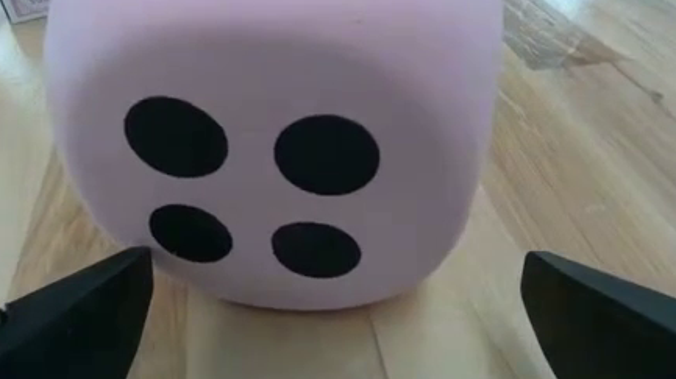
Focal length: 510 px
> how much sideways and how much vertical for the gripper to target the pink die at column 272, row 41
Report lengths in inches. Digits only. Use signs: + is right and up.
(-0.5, 1.9)
